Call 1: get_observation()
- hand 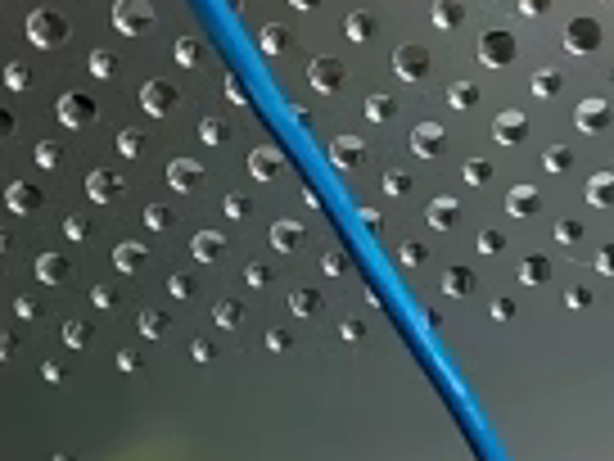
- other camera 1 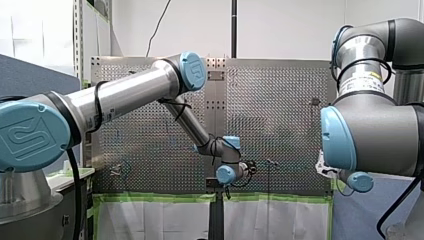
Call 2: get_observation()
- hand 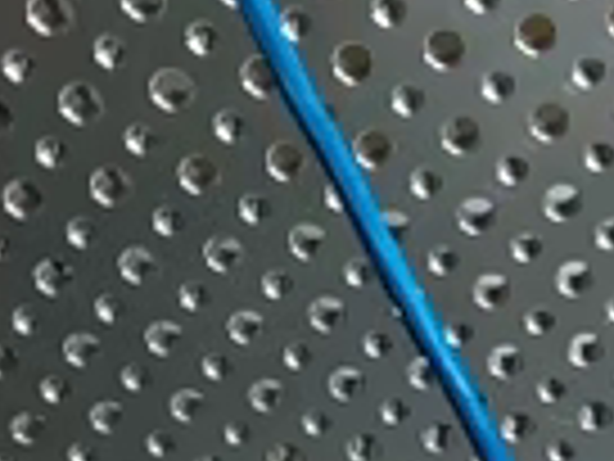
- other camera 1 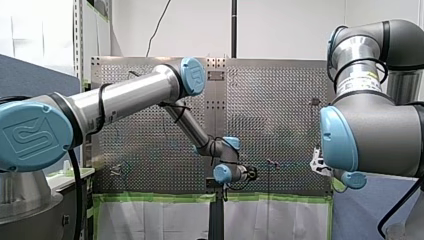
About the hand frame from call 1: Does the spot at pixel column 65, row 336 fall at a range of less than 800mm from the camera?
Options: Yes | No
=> Yes
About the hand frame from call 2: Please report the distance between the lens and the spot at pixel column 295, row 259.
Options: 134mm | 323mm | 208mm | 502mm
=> 323mm
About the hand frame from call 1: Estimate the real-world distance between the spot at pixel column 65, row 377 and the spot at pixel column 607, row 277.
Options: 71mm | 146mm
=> 146mm
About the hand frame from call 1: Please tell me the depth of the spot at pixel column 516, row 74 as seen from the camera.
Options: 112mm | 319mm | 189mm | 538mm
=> 319mm
